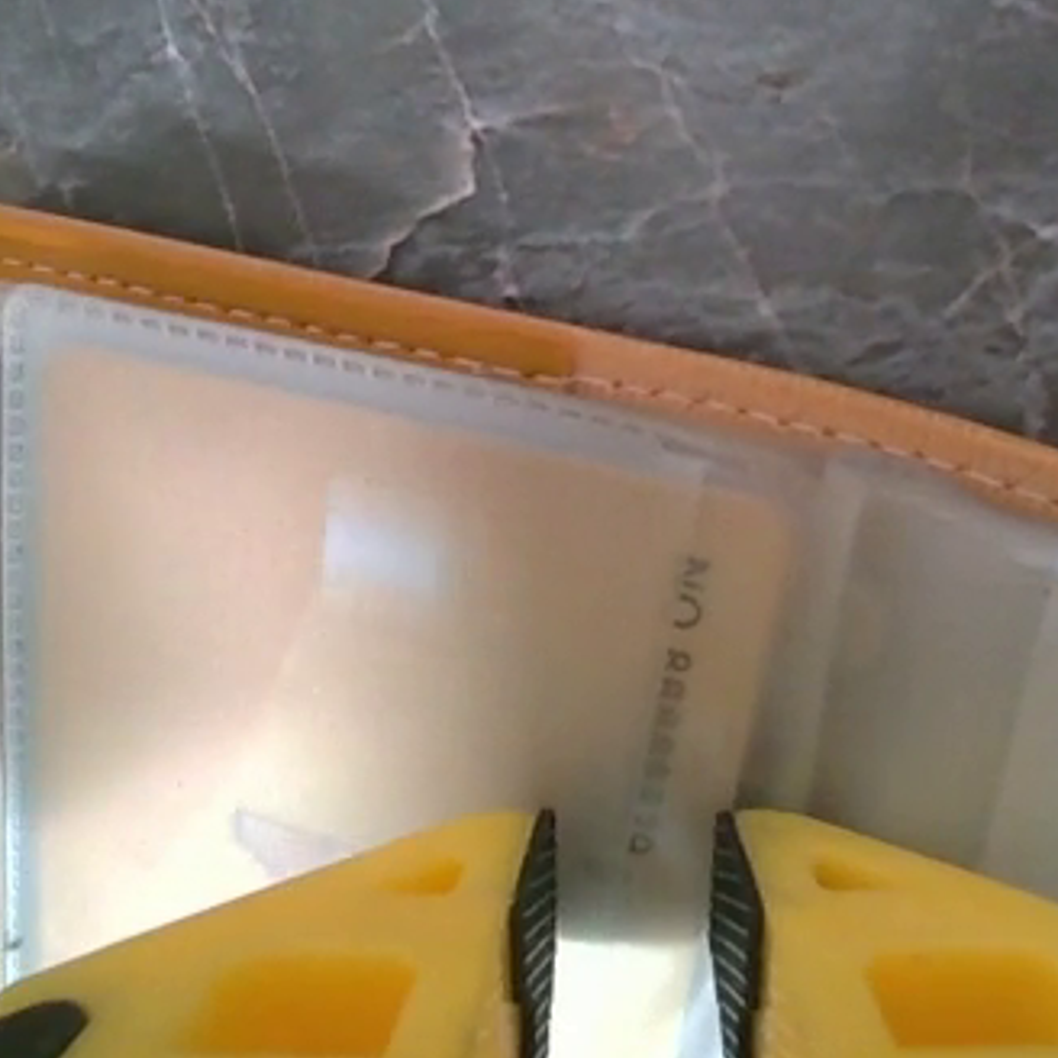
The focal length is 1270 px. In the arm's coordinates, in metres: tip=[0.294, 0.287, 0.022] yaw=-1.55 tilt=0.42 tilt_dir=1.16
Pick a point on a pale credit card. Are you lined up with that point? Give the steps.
Pale credit card: pixel (362, 627)
Where the gripper would land: (640, 863)
Offset right in the picture ≈ -0.022 m
Offset up in the picture ≈ 0.016 m
Picture right, in the arm's axes = (cos(yaw), sin(yaw)) = (cos(-1.55), sin(-1.55)) = (0.021, -1.000)
Picture up, in the arm's axes = (-sin(yaw), cos(yaw)) = (1.000, 0.021)
Move = offset right × picture right + offset up × picture up = -0.022 × (0.021, -1.000) + 0.016 × (1.000, 0.021) = (0.016, 0.022) m
Target = tip + move = (0.294, 0.287) + (0.016, 0.022) = (0.310, 0.309) m
Length of the move = √(0.016² + 0.022²) = 0.027 m
Lined up (within 0.02 m)? 0.027 ≥ 0.02, so no
